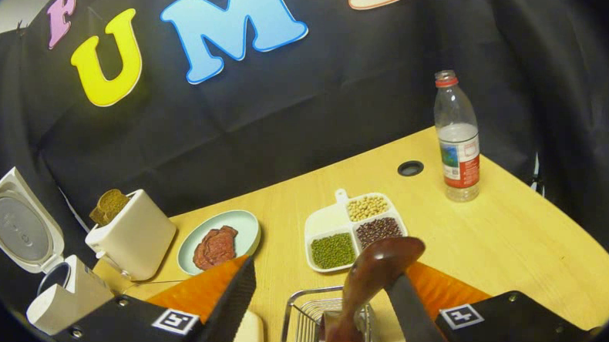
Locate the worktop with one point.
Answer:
[513,243]

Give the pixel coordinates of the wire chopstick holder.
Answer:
(301, 335)

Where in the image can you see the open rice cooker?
[50, 304]

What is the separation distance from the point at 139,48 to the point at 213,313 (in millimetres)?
766

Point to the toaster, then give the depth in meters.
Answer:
(135, 243), 0.427 meters

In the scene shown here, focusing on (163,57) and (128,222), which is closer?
(128,222)

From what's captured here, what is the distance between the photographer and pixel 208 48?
1.712 ft

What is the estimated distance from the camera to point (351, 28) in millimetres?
484

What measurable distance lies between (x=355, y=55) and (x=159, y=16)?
1.849 feet

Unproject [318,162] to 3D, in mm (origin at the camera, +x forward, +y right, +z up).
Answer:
(663, 38, 27)

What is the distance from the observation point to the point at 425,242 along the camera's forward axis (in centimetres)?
29.4

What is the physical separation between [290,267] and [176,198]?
56.1 centimetres

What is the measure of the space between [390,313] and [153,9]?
90.5cm

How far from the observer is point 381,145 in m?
0.629

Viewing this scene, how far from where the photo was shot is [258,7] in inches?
18.40

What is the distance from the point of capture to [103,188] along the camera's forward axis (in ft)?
2.441

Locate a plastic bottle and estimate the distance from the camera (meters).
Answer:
(457, 139), 0.264 meters

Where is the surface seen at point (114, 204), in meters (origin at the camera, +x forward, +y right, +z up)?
(0.445, -0.444, -0.099)

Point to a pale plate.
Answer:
[247,223]

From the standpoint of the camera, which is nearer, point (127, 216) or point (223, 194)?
point (127, 216)

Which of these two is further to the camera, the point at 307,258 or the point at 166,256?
the point at 166,256

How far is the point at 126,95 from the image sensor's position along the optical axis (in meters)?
0.573

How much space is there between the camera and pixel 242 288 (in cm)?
11.8
